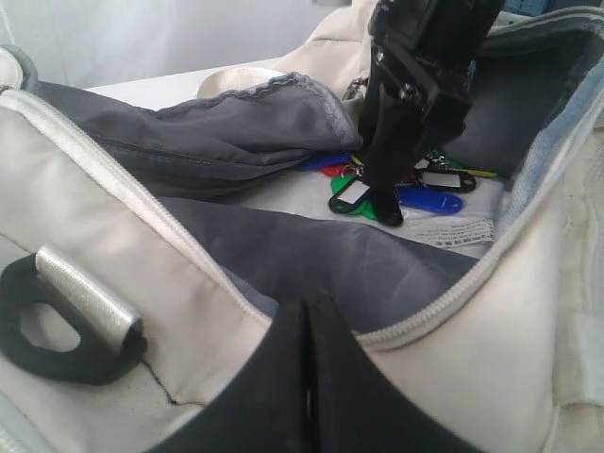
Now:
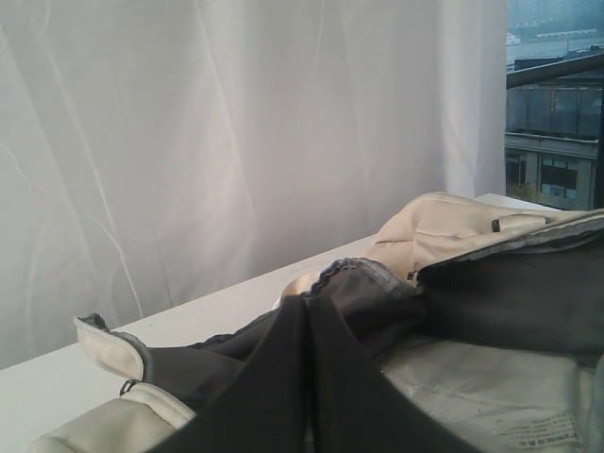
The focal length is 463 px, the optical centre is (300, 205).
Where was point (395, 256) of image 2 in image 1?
[335, 58]
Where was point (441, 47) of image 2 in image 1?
out of view
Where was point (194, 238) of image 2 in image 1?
[100, 16]
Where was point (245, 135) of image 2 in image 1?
out of view
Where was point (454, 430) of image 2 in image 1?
[374, 228]
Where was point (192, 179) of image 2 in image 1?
out of view
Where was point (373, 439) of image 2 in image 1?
on the gripper
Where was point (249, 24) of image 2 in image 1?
out of view
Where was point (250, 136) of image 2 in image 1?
out of view
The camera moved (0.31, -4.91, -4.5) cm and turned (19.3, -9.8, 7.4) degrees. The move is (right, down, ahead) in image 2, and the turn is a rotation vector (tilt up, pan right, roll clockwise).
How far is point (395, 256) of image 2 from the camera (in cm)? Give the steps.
In image 1: (335, 58)
Lens distortion: small
Corrected for the turn = (335, 58) rotated by (-19.3, 9.8, -7.4) degrees = (404, 209)
Parallax in y = 209 - 256 = -47 px
Pixels from centre = 209 - 205 = 4 px
Depth = (focal length * move down - pixels from centre * move ahead) / parallax = (463 * (-4.91) - 4 * (-4.5)) / (-47) = (-2273.33 - (-18)) / (-47) = -2255.33 / (-47) = 48.0 cm
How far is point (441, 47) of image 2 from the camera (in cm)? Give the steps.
In image 1: out of view, so can't triangulate
Depth: about 88.3 cm
